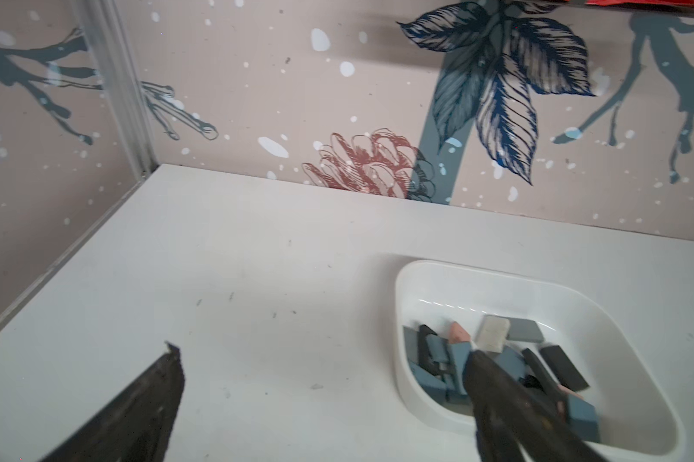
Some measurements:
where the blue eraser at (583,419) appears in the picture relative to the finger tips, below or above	below
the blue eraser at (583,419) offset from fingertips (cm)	right: 26.3, then down: 22.4, then forward: 10.1
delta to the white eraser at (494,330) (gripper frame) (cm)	right: 21.4, then down: 20.5, then forward: 18.6
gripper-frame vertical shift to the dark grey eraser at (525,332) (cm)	down: 21.3
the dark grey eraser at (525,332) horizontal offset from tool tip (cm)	right: 25.8
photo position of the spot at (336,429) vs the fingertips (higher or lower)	lower
